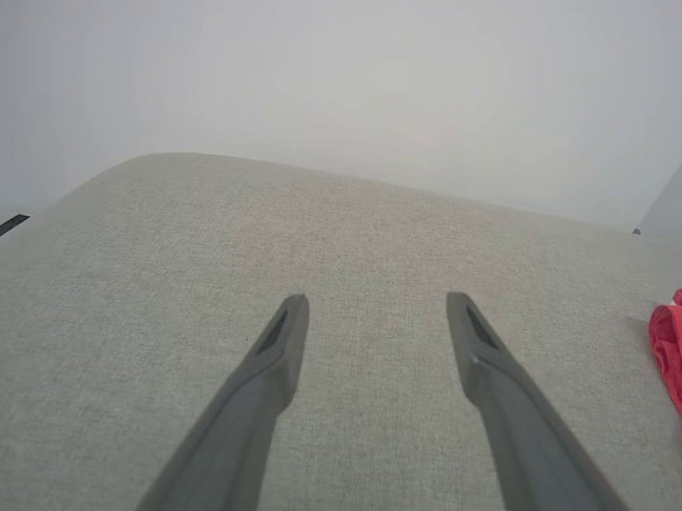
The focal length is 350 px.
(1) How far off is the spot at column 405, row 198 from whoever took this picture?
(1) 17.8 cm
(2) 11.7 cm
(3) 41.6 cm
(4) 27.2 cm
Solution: 3
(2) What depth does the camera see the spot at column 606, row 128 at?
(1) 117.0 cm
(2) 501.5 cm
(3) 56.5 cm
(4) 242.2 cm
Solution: 3
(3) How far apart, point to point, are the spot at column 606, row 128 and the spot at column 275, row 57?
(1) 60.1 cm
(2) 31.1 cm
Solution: 1
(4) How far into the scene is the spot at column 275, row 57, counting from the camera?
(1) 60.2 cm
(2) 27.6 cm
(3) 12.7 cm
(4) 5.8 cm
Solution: 1
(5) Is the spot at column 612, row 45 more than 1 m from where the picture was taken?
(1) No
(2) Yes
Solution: 1
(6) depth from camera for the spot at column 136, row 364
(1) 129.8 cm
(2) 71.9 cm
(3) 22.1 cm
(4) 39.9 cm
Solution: 3
